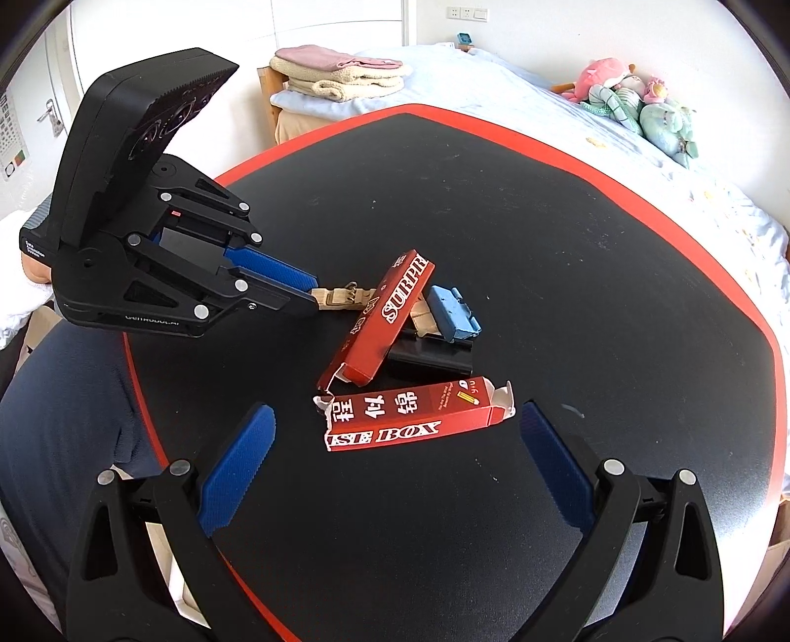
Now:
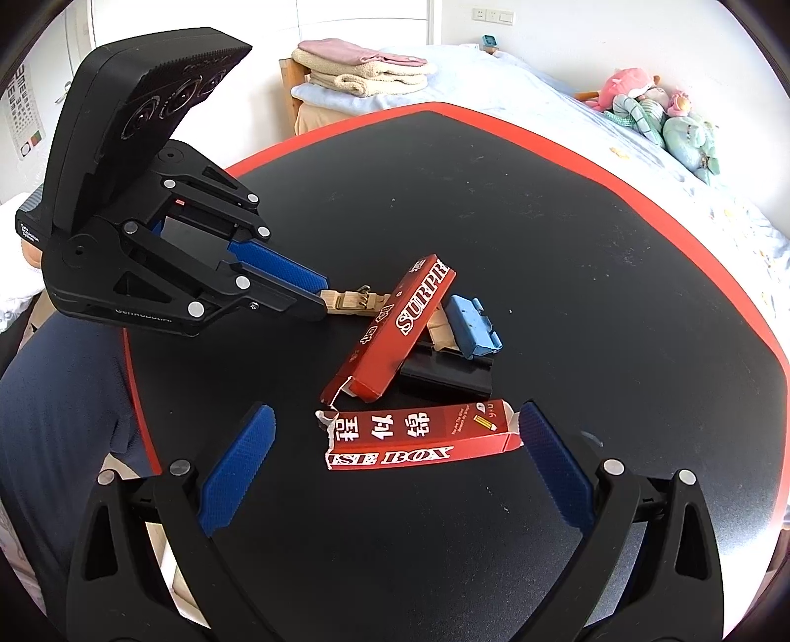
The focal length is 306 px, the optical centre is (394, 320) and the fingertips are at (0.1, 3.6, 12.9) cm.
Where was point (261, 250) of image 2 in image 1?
[256, 255]
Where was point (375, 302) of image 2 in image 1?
[361, 296]
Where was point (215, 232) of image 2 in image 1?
[211, 241]
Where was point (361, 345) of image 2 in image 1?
[351, 335]
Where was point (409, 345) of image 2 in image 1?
[394, 332]
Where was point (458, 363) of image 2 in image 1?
[441, 347]
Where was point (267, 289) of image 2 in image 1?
[263, 290]
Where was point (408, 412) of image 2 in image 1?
[397, 392]
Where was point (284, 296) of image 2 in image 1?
[278, 296]
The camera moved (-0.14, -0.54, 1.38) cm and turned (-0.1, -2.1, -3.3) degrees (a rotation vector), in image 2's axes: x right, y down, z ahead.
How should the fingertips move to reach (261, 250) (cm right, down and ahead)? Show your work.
Same point in image 1: (256, 255)
Lens distortion: too large to triangulate
Depth ≈ 14.2 cm
Right of the camera ≈ -6.7 cm
Down from the camera ≈ -3.5 cm
Offset = (right, down, depth) - fingertips = (-6.7, -3.5, 14.2) - (0.1, 3.6, 12.9) = (-6.8, -7.1, 1.3) cm
Between the fingers? no
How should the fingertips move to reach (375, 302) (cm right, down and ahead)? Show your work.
Same point in image 1: (361, 296)
Lens distortion: small
Corrected for the turn = (361, 296) rotated by (0.1, 2.1, 3.3) degrees = (374, 294)
Parallax in y = 294 - 302 = -8 px, too small to triangulate
Depth ≈ 16.1 cm
Right of the camera = (x - centre x) · depth / focal length = (375 - 394) · 16.1 / 306 = -1.0 cm
Down from the camera = (y - centre y) · depth / focal length = (302 - 320) · 16.1 / 306 = -0.9 cm
Offset = (right, down, depth) - fingertips = (-1.0, -0.9, 16.1) - (0.1, 3.6, 12.9) = (-1.1, -4.5, 3.2) cm
Between the fingers? no
